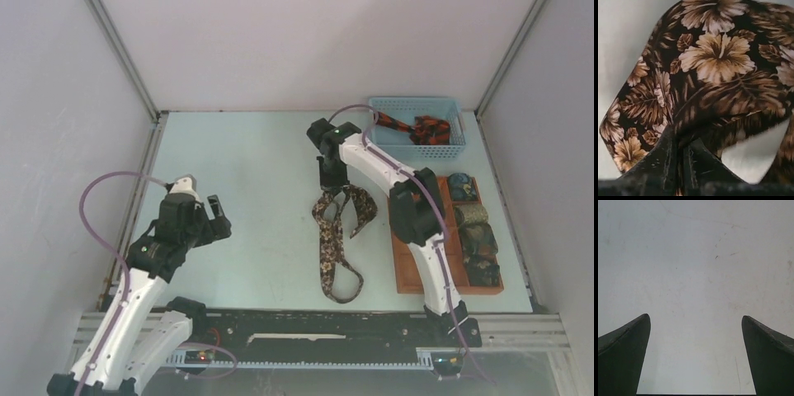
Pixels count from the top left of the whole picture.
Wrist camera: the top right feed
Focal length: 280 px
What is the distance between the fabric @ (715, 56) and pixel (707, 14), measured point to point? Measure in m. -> About 0.020 m, straight-line.
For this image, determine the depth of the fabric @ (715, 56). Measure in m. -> 0.119 m or so.
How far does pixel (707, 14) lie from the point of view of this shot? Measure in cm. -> About 12.5 cm.
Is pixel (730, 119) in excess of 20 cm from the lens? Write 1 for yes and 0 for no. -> 0
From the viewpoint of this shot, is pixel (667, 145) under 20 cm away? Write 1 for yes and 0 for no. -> 1
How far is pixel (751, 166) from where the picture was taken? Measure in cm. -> 24.8 cm or so.
